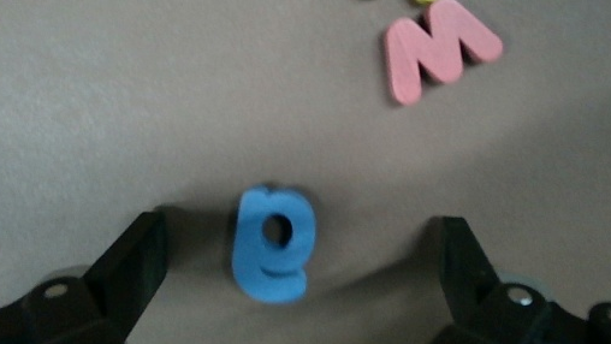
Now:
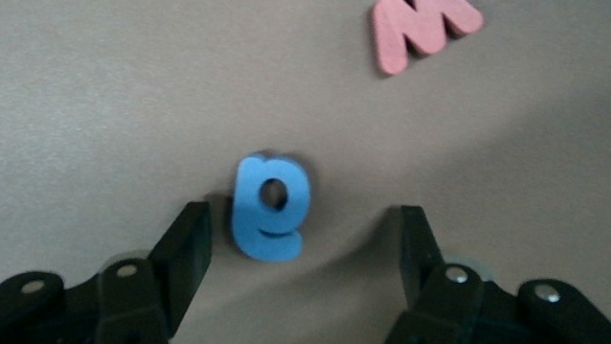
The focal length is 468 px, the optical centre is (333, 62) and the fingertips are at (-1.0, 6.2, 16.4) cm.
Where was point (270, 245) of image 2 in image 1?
[272, 285]
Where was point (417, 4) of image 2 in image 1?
[433, 29]
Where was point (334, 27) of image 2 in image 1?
[344, 51]
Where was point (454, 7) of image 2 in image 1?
[472, 33]
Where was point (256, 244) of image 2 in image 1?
[258, 284]
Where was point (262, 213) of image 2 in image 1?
[265, 251]
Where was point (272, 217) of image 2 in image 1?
[275, 255]
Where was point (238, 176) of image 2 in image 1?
[240, 210]
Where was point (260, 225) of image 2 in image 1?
[262, 264]
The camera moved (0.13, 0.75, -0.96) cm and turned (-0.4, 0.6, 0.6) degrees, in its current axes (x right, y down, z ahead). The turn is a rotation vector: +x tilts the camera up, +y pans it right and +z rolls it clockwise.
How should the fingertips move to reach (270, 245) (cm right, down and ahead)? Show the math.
Same point in image 1: (272, 285)
Lens distortion: small
Without the rotation = (272, 285) rotated by (0.4, -0.6, -0.6) degrees = (270, 282)
Parallax in y = 282 - 245 = 37 px
Pixels from centre = 282 - 62 = 220 px
Depth = (focal length · move down - pixels from centre · move ahead) / parallax = (468 · 0.75 - 220 · (-0.96)) / 37 = (351 - (-211.2)) / 37 = 562.2 / 37 = 15.2 cm
Right of the camera = (x - centre x) · depth / focal length = (270 - 333) · 15.2 / 468 = -2.0 cm
Down from the camera = (y - centre y) · depth / focal length = (245 - 62) · 15.2 / 468 = 5.9 cm
From the fingertips = (right, down, depth) - fingertips = (-2.0, 5.9, 15.2) - (-1.0, 6.2, 16.4) = (-1.0, -0.3, -1.2) cm
Would closing now pinch that exact spot? yes
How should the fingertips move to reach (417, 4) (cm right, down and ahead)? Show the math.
Same point in image 1: (433, 29)
Lens distortion: small
Without the rotation = (433, 29) rotated by (0.4, -0.6, -0.6) degrees = (428, 25)
Parallax in y = 25 - 4 = 21 px
Pixels from centre = 25 - 62 = -37 px
Depth = (focal length · move down - pixels from centre · move ahead) / parallax = (468 · 0.75 - (-37) · (-0.96)) / 21 = (351 - 35.52) / 21 = 315.48 / 21 = 15.0 cm
Right of the camera = (x - centre x) · depth / focal length = (417 - 333) · 15.0 / 468 = 2.7 cm
Down from the camera = (y - centre y) · depth / focal length = (4 - 62) · 15.0 / 468 = -1.9 cm
From the fingertips = (right, down, depth) - fingertips = (2.7, -1.9, 15.0) - (-1.0, 6.2, 16.4) = (3.7, -8.1, -1.4) cm
Would closing now pinch that exact spot? no
